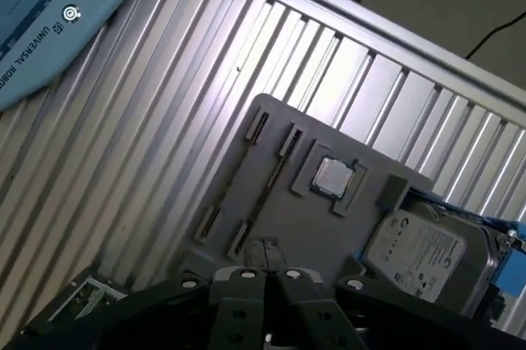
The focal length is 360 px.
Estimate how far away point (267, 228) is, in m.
0.370
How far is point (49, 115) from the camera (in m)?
0.370
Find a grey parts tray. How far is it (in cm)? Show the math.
Location: (296, 182)
Endpoints: (214, 176), (357, 250)
Apparent size = √((357 − 214)² + (250 − 176)²) = 161 px
True size ≈ 16.6 cm
Depth = focal length × true size ÷ apparent size = 360 × 16.6 ÷ 161 = 37.1 cm
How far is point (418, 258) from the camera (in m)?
0.288
